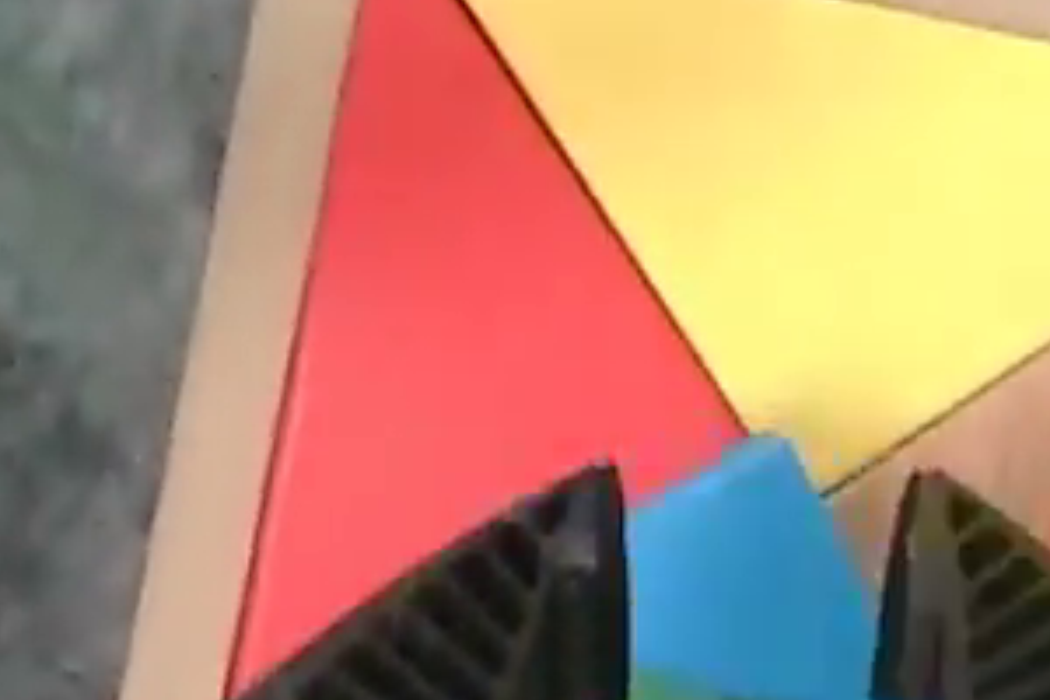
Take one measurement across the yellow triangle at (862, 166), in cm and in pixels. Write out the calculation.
True span: about 4.5 cm
Edge pixels: (802, 453), (896, 11)
Span in pixels = sqrt((896 - 802)^2 + (453 - 11)^2) = 452 px
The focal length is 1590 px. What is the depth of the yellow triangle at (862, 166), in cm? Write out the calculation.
Depth = focal length * true span / span in pixels = 1590 * 4.5 / 452 = 15.8 cm
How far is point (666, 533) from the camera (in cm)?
15.4
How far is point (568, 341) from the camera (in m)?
0.160
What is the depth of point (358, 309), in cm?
16.0
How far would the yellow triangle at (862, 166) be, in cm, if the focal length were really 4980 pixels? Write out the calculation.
Depth = focal length * true span / span in pixels = 4980 * 4.5 / 452 = 49.6 cm
